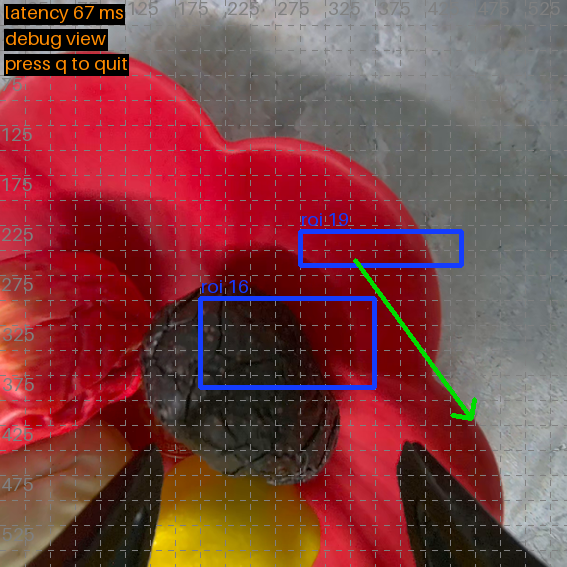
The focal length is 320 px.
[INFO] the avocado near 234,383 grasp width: 53 mm
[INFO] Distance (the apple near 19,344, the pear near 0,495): 54 mm
